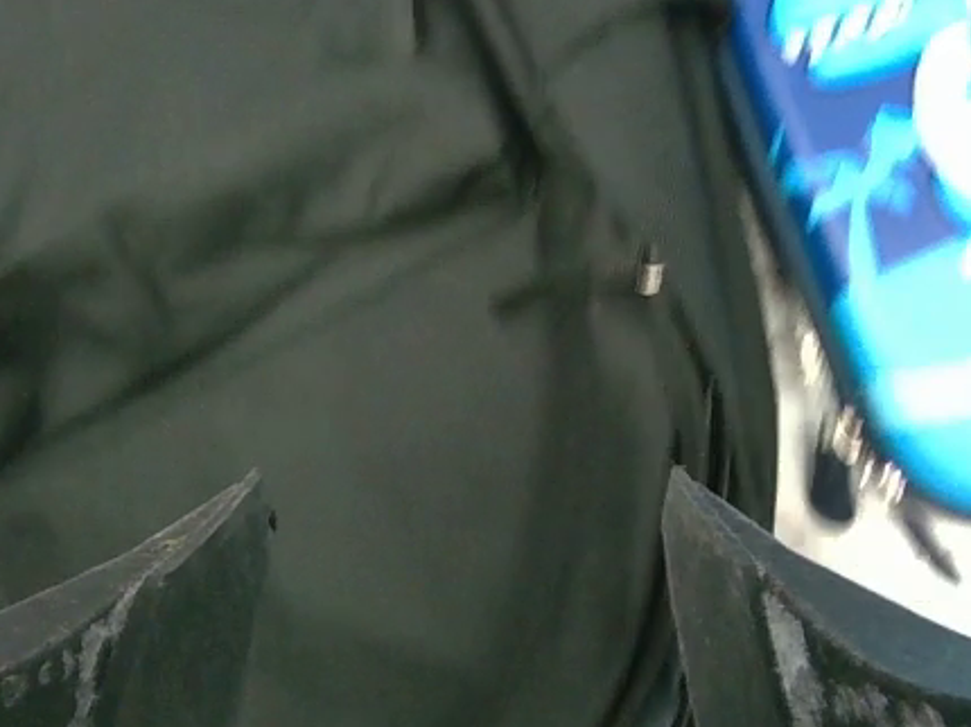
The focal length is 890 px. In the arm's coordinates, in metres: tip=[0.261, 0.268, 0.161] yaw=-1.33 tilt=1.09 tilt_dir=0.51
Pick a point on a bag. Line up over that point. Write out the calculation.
Bag: at (197, 163)
Where the gripper would land: (629, 511)
Error right in the picture ≈ -0.132 m
Error up in the picture ≈ 0.111 m
Picture right, in the arm's axes = (cos(yaw), sin(yaw)) = (cos(-1.33), sin(-1.33)) = (0.238, -0.971)
Picture up, in the arm's axes = (-sin(yaw), cos(yaw)) = (0.971, 0.238)
Move = error right * picture right + error up * picture up = -0.132 * (0.238, -0.971) + 0.111 * (0.971, 0.238) = (0.076, 0.155) m
New position = tip + move = (0.261, 0.268) + (0.076, 0.155) = (0.337, 0.423) m
Distance to move = sqrt(0.076^2 + 0.155^2) = 0.173 m
Already lined up (within 0.02 m)? 0.173 >= 0.02, so no
